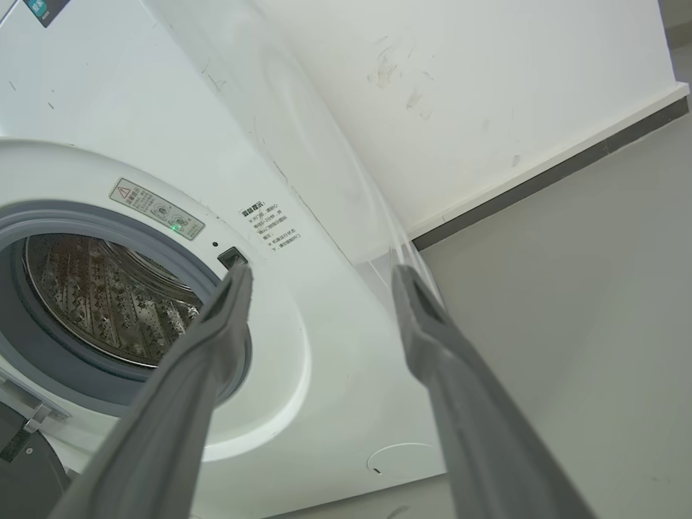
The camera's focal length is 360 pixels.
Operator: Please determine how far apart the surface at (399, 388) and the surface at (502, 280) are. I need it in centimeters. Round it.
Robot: 47
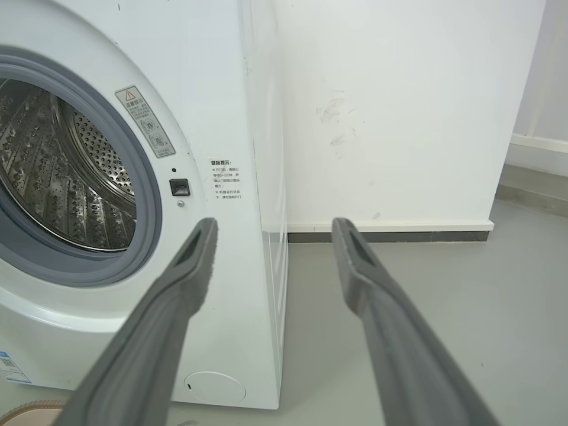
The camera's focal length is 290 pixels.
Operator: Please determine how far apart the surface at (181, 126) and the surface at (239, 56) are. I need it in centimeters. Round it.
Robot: 9
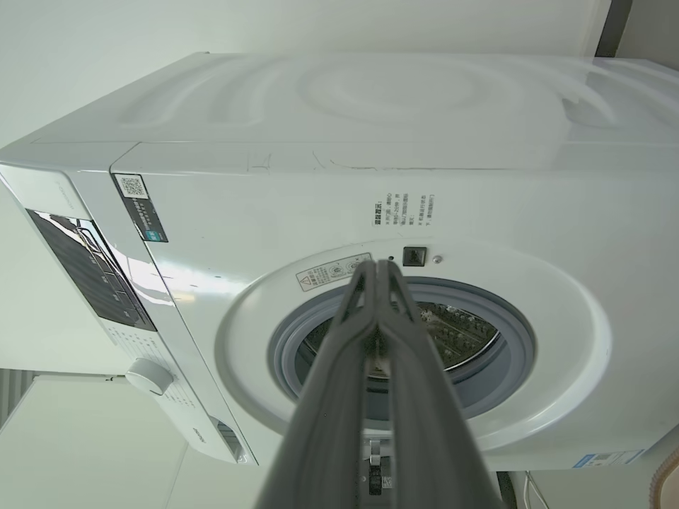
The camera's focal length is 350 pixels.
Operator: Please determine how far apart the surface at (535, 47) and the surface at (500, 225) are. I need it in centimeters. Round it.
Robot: 64
